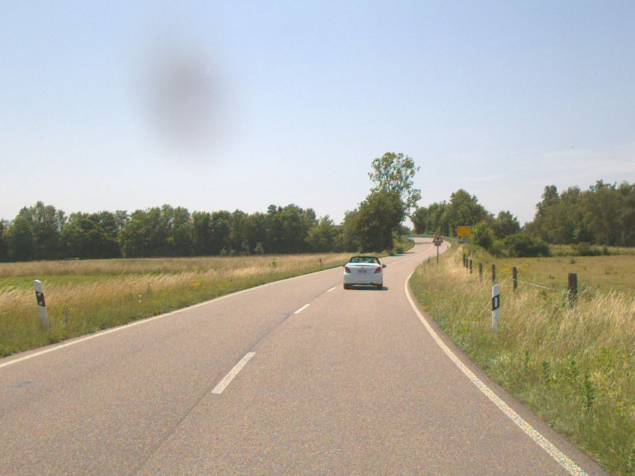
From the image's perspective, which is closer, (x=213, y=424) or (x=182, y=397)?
(x=213, y=424)

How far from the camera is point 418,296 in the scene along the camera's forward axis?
27.9m

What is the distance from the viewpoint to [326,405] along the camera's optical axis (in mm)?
8394

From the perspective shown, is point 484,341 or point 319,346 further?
point 319,346

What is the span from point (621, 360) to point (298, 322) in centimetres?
976

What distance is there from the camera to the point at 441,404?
8549mm

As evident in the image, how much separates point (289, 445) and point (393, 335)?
9254mm

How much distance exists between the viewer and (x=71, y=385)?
31.3ft

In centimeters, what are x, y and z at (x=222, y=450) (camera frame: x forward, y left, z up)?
(650, 76, -163)

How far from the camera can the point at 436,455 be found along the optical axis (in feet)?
21.0

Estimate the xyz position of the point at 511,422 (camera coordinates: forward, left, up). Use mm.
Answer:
(7745, -1866, -1690)

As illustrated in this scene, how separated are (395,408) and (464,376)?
2.53 meters

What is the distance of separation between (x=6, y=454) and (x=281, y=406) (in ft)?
9.51

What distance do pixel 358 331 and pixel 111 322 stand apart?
5.25 meters

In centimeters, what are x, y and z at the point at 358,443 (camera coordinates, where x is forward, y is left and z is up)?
(676, -34, -164)

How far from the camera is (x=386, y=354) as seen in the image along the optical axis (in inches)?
502

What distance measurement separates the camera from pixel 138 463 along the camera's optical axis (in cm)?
610

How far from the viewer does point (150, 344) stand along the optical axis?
45.5ft

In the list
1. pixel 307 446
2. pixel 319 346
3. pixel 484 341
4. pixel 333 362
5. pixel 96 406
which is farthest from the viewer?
pixel 319 346

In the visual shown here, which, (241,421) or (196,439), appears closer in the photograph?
(196,439)

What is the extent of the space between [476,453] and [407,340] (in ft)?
26.9

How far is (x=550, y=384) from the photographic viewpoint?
8771 millimetres

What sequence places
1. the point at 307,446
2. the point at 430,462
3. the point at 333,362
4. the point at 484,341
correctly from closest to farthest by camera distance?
the point at 430,462, the point at 307,446, the point at 333,362, the point at 484,341
